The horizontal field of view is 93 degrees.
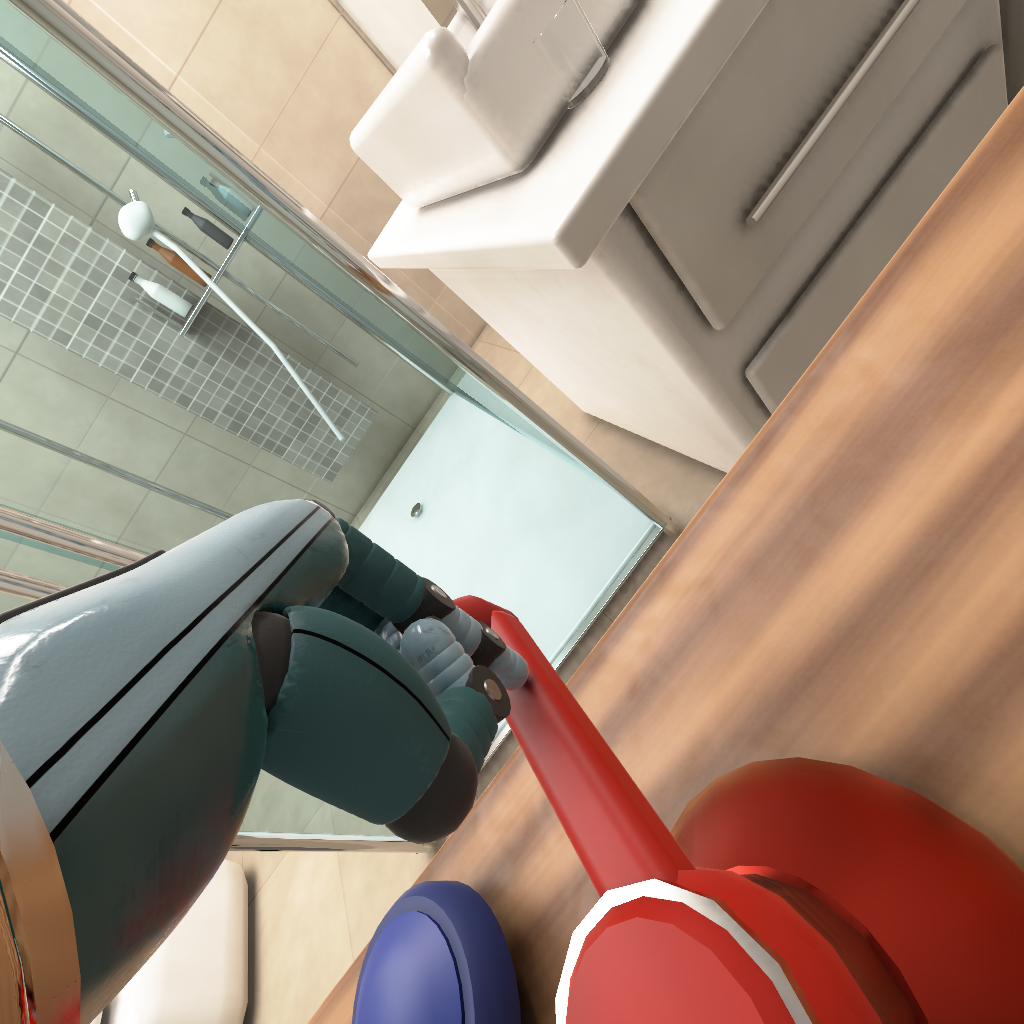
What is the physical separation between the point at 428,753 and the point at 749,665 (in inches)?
7.72

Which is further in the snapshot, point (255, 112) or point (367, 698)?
point (255, 112)

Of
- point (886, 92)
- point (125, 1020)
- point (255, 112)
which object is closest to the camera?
point (886, 92)

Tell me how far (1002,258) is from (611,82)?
50.3cm

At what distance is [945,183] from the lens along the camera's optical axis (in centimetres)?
78.5

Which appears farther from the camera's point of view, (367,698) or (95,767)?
(367,698)

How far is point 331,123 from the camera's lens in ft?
6.548

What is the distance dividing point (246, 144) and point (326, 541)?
2537 millimetres

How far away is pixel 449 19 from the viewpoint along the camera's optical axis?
1.477 metres

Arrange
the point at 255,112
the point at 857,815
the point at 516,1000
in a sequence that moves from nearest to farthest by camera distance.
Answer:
the point at 857,815 < the point at 516,1000 < the point at 255,112

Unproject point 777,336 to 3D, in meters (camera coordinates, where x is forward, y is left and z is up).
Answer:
(0.767, -0.424, 0.280)

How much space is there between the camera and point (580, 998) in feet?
0.318

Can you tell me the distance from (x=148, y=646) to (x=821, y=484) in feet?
0.891

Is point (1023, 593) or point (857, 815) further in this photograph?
point (1023, 593)

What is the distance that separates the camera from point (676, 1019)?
85 millimetres

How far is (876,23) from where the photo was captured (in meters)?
0.609

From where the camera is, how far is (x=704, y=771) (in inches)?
8.72

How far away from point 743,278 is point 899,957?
29.81 inches

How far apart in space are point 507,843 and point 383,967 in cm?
8.0

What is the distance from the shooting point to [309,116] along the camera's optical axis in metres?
1.957

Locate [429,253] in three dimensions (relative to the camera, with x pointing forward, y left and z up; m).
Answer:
(0.823, 0.141, 0.443)

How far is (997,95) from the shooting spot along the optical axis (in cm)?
75.5

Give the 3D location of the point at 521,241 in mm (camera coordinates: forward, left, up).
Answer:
(539, -11, 303)
